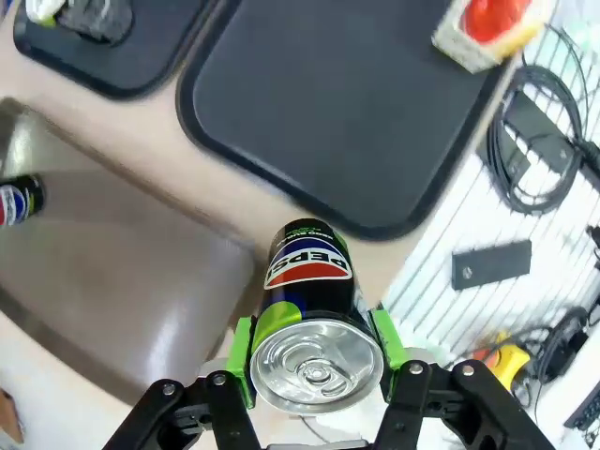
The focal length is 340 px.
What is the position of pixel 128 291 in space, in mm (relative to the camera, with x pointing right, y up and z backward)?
(-199, -55, -340)

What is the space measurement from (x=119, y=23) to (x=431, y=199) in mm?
348

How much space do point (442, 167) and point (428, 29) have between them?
139 millimetres

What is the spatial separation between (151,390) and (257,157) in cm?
24.6

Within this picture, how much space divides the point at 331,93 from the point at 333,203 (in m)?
0.104

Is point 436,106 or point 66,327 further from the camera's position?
point 66,327

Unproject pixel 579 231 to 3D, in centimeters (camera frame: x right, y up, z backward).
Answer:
(51.8, 2.1, -49.5)

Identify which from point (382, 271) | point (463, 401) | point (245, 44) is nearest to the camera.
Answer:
point (463, 401)

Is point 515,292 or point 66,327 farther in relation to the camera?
point 515,292

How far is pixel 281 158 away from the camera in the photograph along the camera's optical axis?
30.4 cm

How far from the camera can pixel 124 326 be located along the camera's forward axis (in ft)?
1.162

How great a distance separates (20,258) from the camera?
327 millimetres

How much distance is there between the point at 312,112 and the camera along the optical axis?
0.293 metres

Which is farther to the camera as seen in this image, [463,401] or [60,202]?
[60,202]

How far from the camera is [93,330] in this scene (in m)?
0.357

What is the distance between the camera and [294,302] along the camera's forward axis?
0.125m

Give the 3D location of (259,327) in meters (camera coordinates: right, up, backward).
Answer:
(-0.018, -0.032, -0.123)

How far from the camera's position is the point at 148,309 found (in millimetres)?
347

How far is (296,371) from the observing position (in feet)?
0.390

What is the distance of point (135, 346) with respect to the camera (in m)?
0.363

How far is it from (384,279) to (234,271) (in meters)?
0.155

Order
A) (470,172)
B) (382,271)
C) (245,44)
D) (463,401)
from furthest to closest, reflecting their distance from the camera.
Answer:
1. (470,172)
2. (382,271)
3. (245,44)
4. (463,401)

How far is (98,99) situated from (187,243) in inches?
7.09
